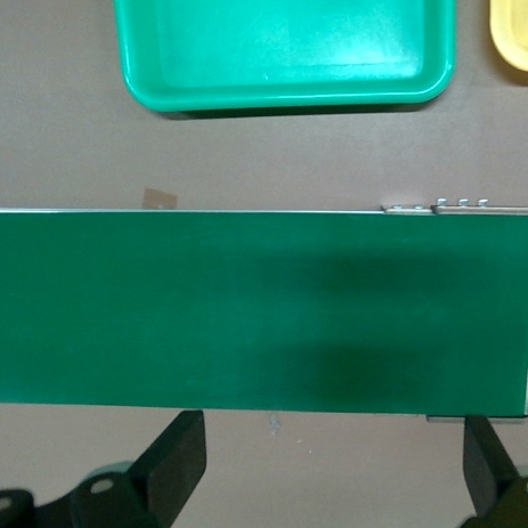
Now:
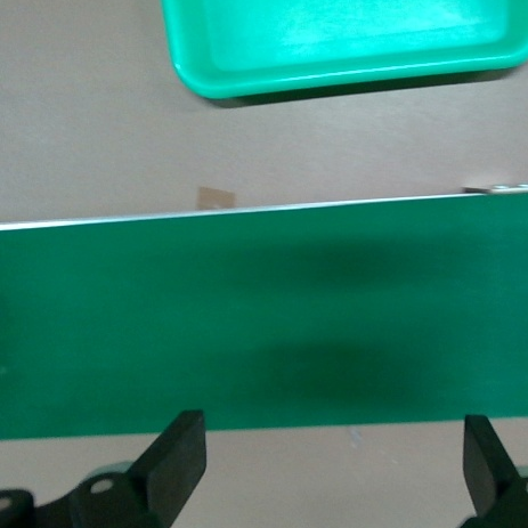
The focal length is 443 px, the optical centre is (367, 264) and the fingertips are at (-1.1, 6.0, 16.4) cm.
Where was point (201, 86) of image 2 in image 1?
[149, 99]
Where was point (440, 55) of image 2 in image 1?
[364, 87]
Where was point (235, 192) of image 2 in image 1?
[177, 195]
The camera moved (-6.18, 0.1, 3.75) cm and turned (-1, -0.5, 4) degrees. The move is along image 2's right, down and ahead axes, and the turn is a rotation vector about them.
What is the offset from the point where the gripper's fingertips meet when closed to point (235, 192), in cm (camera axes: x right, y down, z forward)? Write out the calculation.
Same point in image 1: (177, 195)
Lens distortion: small
Corrected for the turn = (177, 195) rotated by (1, 0.5, -4) degrees = (176, 201)
Parallax in x = 176 - 235 = -59 px
Pixels from centre = 176 - 367 = -191 px
Depth = (focal length × move right - pixels from centre × move ahead) / parallax = (443 × (-6.18) - (-191) × 3.75) / (-59) = (-2737.74 - (-716.25)) / (-59) = -2021.49 / (-59) = 34.3 cm
Right of the camera = (x - centre x) × depth / focal length = (235 - 367) × 34.3 / 443 = -10.2 cm
Down from the camera = (y - centre y) × depth / focal length = (192 - 264) × 34.3 / 443 = -5.6 cm
From the fingertips = (right, down, depth) - fingertips = (-10.2, -5.6, 34.3) - (-1.1, 6.0, 16.4) = (-9.1, -11.6, 17.9) cm
Between the fingers? no
